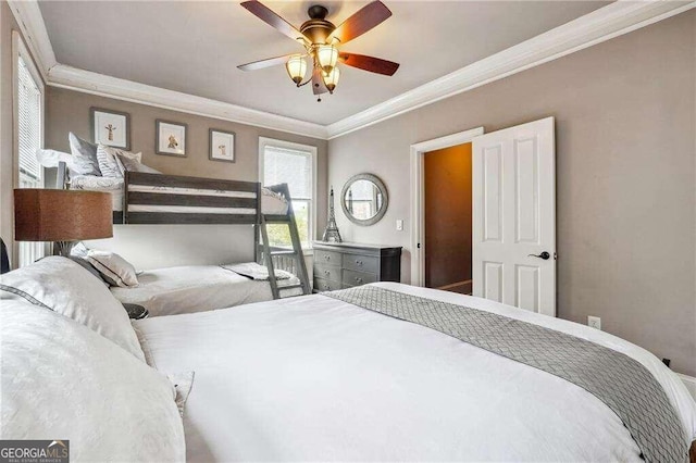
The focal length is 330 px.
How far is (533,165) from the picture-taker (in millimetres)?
2709

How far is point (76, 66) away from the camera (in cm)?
307

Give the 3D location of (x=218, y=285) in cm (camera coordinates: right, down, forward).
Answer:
(-116, 48, 297)

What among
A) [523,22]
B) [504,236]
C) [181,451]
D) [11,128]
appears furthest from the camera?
[504,236]

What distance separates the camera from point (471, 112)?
323 cm

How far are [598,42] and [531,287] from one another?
187 centimetres

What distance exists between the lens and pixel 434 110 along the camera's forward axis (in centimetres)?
357

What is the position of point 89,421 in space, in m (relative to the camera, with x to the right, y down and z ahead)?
(-0.35, 0.26, 0.45)

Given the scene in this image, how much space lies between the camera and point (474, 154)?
315 cm

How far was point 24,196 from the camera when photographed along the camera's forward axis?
144 centimetres

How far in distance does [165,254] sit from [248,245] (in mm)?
982

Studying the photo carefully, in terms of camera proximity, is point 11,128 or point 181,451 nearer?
point 181,451

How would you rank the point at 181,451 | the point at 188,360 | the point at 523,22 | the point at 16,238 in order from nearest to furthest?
the point at 181,451
the point at 188,360
the point at 16,238
the point at 523,22

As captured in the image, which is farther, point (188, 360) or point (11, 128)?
point (11, 128)

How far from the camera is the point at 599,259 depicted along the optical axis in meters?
2.44

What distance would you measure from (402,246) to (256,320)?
2620mm

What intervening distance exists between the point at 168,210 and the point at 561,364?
2.82 meters

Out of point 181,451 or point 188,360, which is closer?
point 181,451

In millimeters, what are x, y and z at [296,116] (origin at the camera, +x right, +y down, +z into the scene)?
(-692, -1538, 4484)

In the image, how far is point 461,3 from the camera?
86.0 inches

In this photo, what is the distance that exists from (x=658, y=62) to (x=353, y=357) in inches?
106

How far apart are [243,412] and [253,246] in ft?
12.5

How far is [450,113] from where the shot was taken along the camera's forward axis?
11.2ft
